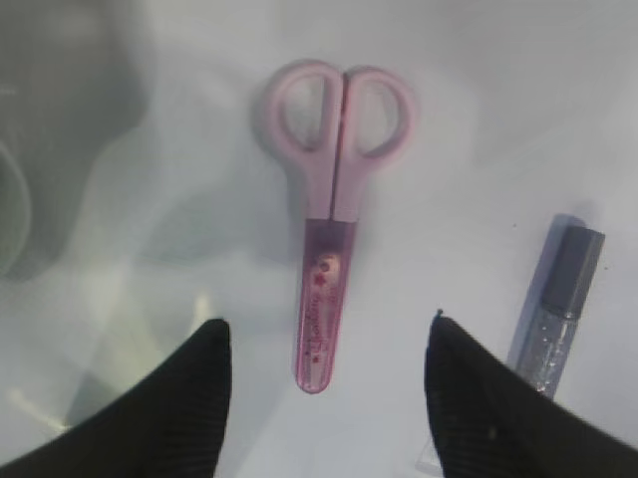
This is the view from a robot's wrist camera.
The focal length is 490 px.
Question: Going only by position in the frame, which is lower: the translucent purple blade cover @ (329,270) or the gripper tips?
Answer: The gripper tips are lower in the frame.

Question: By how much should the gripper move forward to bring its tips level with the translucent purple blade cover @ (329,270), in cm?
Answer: That'd be 6.4 cm.

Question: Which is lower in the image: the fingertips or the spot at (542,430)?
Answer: In the image, the spot at (542,430) appears lower than the fingertips.

